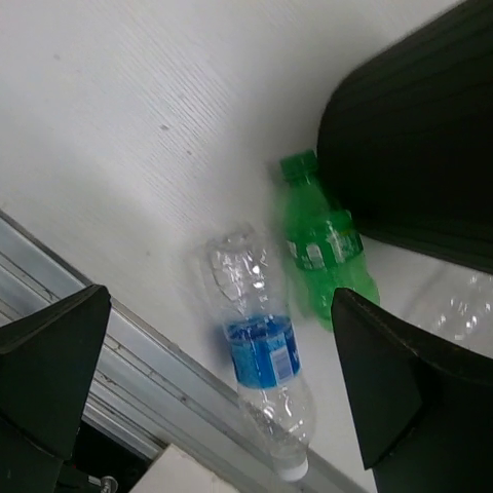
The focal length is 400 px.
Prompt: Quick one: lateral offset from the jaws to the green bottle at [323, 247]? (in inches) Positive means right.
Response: 3.0

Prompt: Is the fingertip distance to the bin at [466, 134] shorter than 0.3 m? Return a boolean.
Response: True

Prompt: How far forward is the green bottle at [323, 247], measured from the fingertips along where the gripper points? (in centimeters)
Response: 12.5

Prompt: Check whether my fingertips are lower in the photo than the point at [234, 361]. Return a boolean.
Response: False

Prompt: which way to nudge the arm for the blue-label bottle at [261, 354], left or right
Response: right

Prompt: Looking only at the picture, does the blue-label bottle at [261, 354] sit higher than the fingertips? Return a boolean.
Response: False

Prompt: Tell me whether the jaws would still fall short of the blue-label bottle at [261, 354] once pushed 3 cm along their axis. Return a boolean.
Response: True

